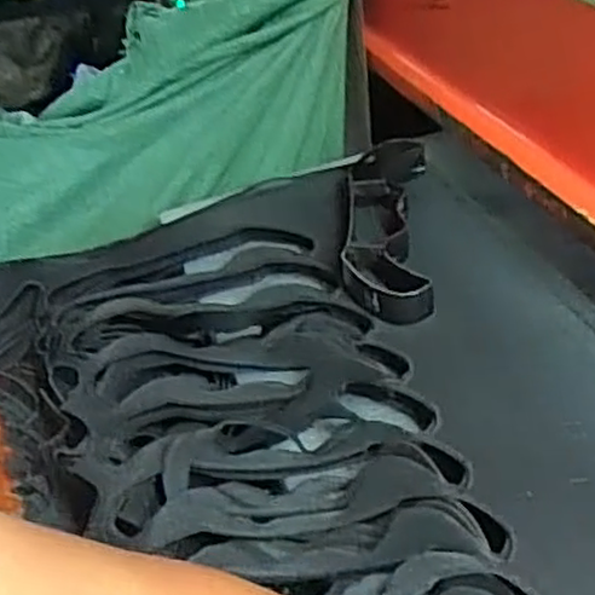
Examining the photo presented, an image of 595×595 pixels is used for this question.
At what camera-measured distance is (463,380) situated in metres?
0.601

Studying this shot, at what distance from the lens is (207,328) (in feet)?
2.157

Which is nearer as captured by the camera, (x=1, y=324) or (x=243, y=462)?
(x=243, y=462)

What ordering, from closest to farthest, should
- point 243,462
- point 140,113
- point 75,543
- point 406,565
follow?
point 75,543 → point 406,565 → point 243,462 → point 140,113

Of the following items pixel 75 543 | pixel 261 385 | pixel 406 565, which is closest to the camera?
pixel 75 543

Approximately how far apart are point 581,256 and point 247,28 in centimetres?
39.2

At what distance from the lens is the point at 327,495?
0.551 meters

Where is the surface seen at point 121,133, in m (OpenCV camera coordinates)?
(-0.179, -0.166, 0.874)

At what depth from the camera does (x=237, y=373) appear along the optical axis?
0.644m

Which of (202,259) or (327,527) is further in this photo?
(202,259)

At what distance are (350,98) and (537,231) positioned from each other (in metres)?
0.283

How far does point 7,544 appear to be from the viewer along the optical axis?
0.318 meters

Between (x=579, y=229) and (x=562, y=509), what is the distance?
0.738 feet

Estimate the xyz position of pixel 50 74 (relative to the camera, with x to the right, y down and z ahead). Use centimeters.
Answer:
(-72.6, -65.4, 254.0)

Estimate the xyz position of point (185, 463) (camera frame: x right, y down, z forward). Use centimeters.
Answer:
(-7.2, 10.7, 54.6)

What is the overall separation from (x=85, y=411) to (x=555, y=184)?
395mm

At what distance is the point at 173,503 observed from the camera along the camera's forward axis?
20.68 inches

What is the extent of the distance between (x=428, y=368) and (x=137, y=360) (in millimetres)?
213

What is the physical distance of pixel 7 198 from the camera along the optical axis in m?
0.934

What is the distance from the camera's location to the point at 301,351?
26.01 inches

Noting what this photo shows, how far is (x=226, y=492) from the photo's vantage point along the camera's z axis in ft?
1.784

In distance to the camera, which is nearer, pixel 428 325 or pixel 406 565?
pixel 406 565

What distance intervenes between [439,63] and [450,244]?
210 mm
